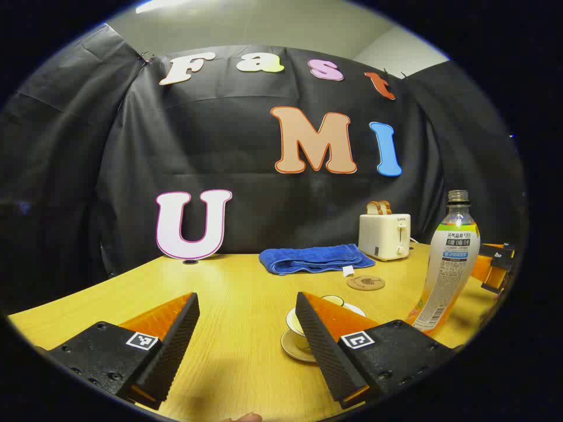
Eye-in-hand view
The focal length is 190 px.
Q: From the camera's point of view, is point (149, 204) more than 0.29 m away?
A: Yes.
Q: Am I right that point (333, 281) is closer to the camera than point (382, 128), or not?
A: Yes.
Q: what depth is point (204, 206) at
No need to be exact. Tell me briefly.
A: Close to 0.65 m.
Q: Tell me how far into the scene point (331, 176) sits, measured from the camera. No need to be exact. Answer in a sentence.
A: I'd say 0.71 m.
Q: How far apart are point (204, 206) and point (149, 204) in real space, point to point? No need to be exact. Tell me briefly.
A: roughly 0.23 m
